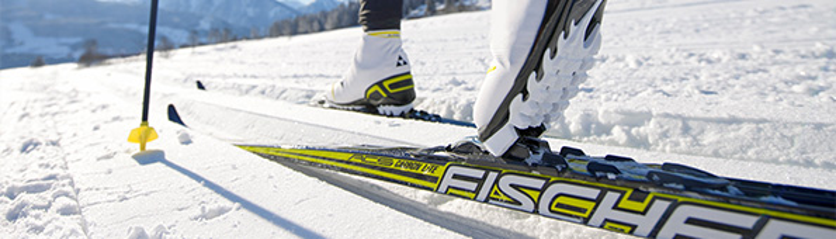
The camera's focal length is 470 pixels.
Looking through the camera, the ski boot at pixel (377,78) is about one hundred six centimetres away.
